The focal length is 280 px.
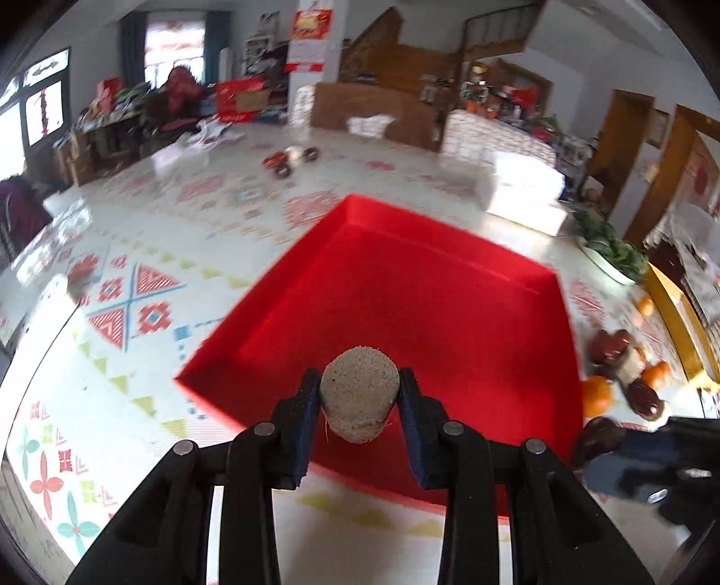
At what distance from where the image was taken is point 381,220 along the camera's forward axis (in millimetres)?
275

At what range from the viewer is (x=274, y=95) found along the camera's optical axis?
2013 millimetres

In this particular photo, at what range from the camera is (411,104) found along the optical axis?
0.69 metres

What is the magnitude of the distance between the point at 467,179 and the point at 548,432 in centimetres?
48.5

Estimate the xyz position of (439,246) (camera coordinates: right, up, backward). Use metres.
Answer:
(0.081, 0.057, -0.268)

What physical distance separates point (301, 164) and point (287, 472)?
1.462ft

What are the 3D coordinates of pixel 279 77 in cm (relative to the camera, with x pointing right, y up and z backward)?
(-75.4, 214.3, -189.0)

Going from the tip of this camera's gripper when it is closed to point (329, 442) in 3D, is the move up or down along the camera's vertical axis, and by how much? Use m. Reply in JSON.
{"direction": "down", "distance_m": 0.041}

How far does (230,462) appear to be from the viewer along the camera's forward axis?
6.1 cm

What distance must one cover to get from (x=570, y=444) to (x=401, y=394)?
0.14 metres

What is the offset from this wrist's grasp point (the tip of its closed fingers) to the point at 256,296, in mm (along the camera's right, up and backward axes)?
(-66, 39, -39)

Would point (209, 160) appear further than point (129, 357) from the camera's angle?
Yes

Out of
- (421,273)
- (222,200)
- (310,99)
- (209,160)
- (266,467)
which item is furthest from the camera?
(310,99)

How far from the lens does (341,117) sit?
74.2 centimetres

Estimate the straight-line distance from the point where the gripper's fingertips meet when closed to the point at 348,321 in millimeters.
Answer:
72

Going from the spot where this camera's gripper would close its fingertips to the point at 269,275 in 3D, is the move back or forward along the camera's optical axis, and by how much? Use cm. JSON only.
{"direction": "forward", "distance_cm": 4.6}

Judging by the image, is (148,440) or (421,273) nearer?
(148,440)

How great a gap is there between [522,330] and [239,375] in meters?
0.23

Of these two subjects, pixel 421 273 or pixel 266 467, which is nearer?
pixel 266 467

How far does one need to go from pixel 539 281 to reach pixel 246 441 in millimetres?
290

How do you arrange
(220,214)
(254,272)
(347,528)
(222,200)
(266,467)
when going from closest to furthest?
(266,467), (347,528), (254,272), (220,214), (222,200)

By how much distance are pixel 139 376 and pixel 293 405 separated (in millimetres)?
139

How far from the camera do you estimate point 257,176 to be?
36.4cm

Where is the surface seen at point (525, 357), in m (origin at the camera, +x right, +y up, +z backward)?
(0.137, -0.044, -0.196)

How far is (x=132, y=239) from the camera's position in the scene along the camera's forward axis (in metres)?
0.24

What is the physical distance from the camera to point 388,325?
0.660 feet

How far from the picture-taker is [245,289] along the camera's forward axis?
209mm
